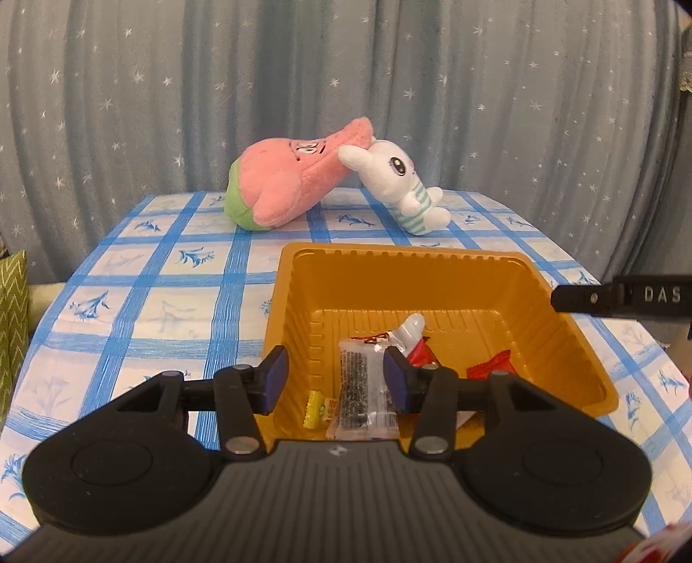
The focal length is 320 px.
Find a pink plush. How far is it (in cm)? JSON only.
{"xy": [290, 191], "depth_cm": 40.7}
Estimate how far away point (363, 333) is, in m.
0.31
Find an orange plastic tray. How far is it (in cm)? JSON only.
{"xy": [389, 277], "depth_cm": 32.3}
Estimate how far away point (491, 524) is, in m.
0.04
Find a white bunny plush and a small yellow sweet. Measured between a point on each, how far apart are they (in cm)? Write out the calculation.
White bunny plush: pixel (400, 186), depth: about 43.2 cm
Small yellow sweet: pixel (315, 407), depth: about 22.9 cm
Offset across the image: about 24.5 cm
Depth offset = 43.2 - 22.9 = 20.3 cm
Total distance = sqrt(offset across the image^2 + depth offset^2) = sqrt(24.5^2 + 20.3^2) = 31.8 cm
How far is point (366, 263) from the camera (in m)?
0.32
